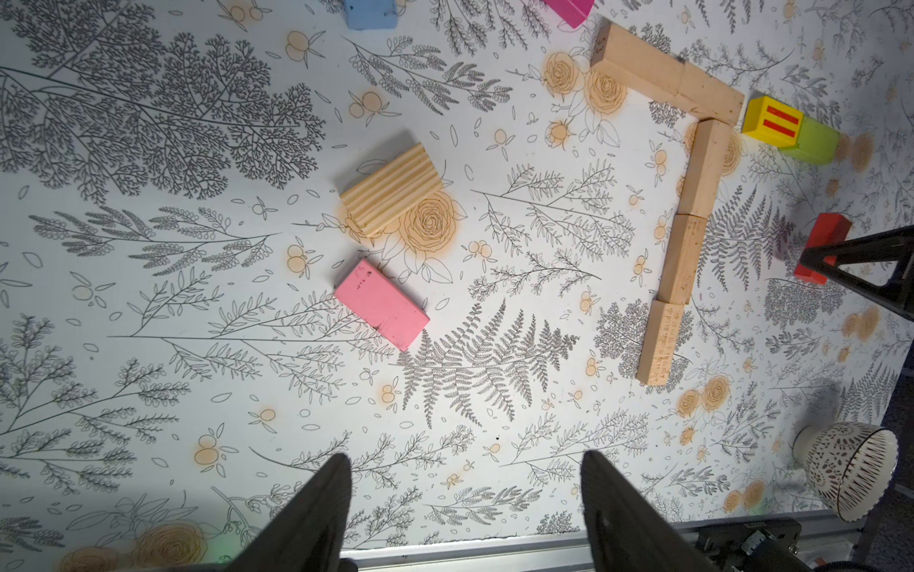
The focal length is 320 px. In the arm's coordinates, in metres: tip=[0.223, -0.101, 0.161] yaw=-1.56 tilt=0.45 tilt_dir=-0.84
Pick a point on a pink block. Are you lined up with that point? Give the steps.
Pink block: at (382, 303)
Going straight down, the gripper lands at: (394, 329)
Offset right in the image ~ -0.008 m
Offset up in the image ~ 0.017 m
Image right, in the arm's axes = (cos(yaw), sin(yaw)) = (cos(-1.56), sin(-1.56)) = (0.011, -1.000)
Image up, in the arm's axes = (-sin(yaw), cos(yaw)) = (1.000, 0.011)
Move = offset right * image right + offset up * image up = -0.008 * (0.011, -1.000) + 0.017 * (1.000, 0.011) = (0.017, 0.008) m
New position = tip + move = (0.223, -0.101) + (0.017, 0.008) = (0.240, -0.093) m
Distance to move = sqrt(0.017**2 + 0.008**2) = 0.019 m
Lined up (within 0.02 m)? 0.019 < 0.02, so yes
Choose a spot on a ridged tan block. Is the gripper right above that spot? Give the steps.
Ridged tan block: at (391, 196)
Going straight down, the gripper lands at: (394, 329)
Offset right in the image ~ 0.001 m
Offset up in the image ~ 0.082 m
Image right, in the arm's axes = (cos(yaw), sin(yaw)) = (cos(-1.56), sin(-1.56)) = (0.011, -1.000)
Image up, in the arm's axes = (-sin(yaw), cos(yaw)) = (1.000, 0.011)
Move = offset right * image right + offset up * image up = 0.001 * (0.011, -1.000) + 0.082 * (1.000, 0.011) = (0.082, 0.000) m
New position = tip + move = (0.223, -0.101) + (0.082, 0.000) = (0.305, -0.101) m
Distance to move = sqrt(0.082**2 + 0.000**2) = 0.082 m
Lined up (within 0.02 m)? 0.082 >= 0.02, so no
